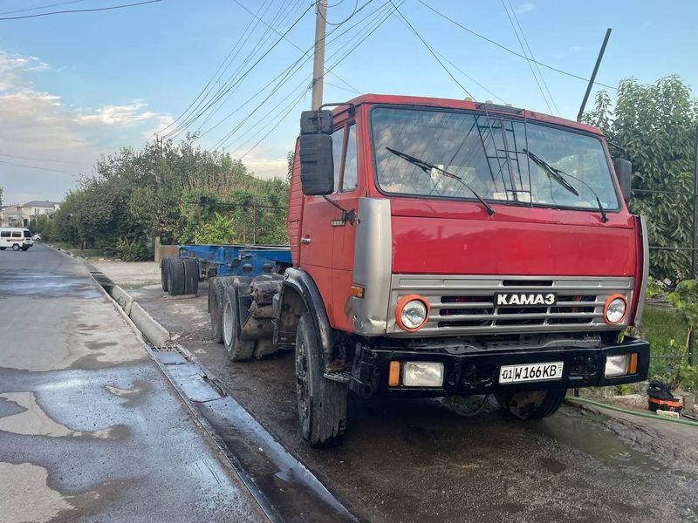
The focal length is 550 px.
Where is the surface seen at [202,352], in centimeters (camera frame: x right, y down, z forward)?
(-206, 129, 775)

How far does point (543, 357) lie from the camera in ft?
11.9

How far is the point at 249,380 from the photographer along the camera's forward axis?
20.8 ft

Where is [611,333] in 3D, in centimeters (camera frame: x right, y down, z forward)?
(198, 54, 415)

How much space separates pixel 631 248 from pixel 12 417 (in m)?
5.30

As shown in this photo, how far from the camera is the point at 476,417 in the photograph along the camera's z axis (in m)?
5.11

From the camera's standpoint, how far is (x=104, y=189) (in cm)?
3198

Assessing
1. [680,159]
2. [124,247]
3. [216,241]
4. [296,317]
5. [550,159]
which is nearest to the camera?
[550,159]

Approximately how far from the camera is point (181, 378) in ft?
21.0

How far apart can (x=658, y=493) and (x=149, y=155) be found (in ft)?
122

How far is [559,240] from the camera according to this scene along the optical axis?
3.71m

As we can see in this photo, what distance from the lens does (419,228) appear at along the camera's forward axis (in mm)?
3393

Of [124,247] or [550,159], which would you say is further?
[124,247]

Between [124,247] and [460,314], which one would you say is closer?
[460,314]

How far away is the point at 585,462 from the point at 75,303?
11.8 m

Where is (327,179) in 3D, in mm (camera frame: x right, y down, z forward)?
(-142, -549, 3656)

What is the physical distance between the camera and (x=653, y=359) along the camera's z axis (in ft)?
22.4

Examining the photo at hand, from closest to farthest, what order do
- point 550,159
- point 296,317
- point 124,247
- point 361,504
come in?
point 361,504 < point 550,159 < point 296,317 < point 124,247

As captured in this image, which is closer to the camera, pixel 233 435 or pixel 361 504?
pixel 361 504

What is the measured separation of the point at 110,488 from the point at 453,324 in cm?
247

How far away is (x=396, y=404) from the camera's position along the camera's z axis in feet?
17.6

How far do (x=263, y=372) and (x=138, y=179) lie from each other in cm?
3328

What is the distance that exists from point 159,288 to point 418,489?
1406 cm
